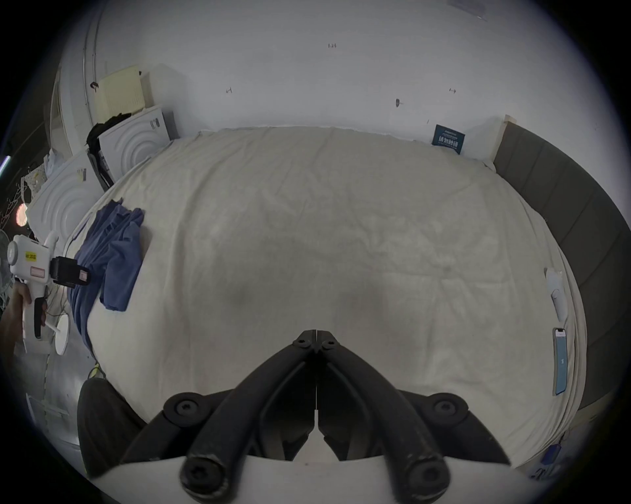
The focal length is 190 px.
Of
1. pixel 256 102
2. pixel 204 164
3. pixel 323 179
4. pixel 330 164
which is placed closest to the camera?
pixel 323 179

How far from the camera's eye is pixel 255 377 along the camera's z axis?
2.41 inches

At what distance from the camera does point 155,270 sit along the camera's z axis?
244mm

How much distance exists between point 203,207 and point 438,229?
1.544 feet

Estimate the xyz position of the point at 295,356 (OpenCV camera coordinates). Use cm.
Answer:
(-1.0, 5.0, 8.0)

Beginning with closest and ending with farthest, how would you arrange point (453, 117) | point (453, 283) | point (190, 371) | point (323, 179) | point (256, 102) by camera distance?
point (190, 371)
point (453, 283)
point (323, 179)
point (453, 117)
point (256, 102)

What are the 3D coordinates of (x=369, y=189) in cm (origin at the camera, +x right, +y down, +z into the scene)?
(11.6, -13.4, 37.4)

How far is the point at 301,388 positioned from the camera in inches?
2.87

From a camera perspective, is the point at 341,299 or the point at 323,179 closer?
the point at 341,299

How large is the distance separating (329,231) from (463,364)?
275 mm

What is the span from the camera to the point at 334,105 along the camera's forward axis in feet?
2.554

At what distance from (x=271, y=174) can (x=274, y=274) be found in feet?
0.929

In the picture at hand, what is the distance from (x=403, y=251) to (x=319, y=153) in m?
0.402

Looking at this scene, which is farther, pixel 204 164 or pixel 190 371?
pixel 204 164

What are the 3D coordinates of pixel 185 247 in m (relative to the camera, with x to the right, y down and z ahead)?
(-0.226, -0.008, 0.275)

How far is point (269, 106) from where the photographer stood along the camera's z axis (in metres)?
0.848

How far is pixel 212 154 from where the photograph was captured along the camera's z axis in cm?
56.4

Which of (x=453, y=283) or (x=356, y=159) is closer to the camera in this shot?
(x=453, y=283)

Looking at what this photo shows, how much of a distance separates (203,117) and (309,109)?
80.7cm

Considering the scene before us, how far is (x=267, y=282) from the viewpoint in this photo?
0.785 feet

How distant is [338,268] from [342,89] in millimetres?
961

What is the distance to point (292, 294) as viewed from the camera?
0.751ft

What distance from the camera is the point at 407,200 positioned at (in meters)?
0.350
